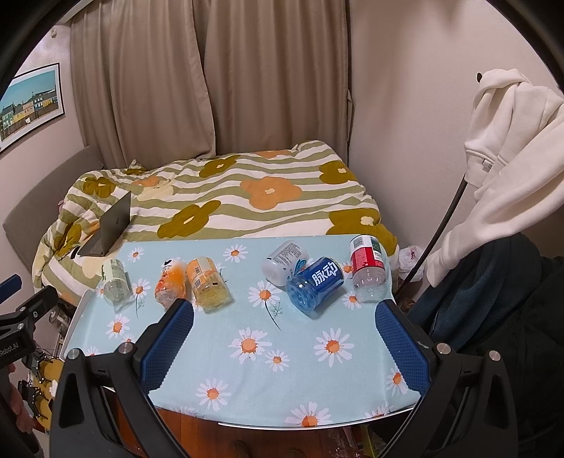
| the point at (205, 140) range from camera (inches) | 54 |
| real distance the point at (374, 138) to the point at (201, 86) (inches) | 44 |
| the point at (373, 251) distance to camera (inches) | 15 |
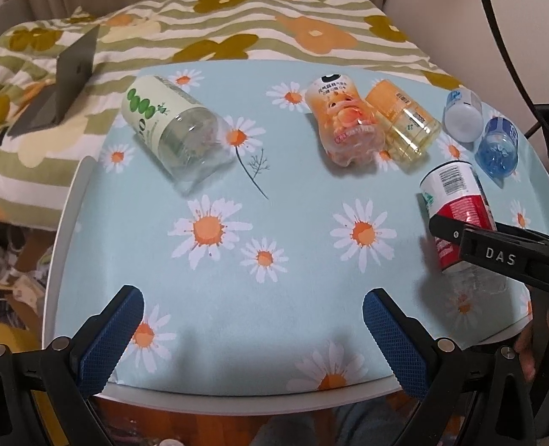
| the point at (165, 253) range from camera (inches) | 8 |
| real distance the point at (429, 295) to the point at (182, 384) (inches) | 8 |
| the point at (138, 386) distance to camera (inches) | 6 |
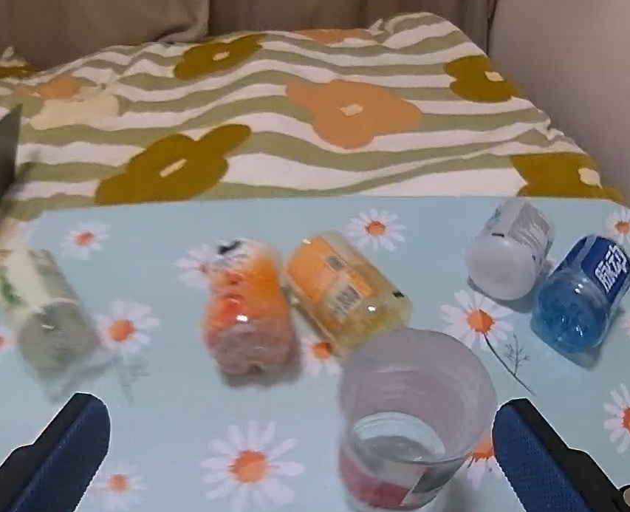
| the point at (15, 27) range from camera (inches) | 50 |
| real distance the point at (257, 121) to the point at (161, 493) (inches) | 29 |
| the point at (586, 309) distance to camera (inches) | 11 |
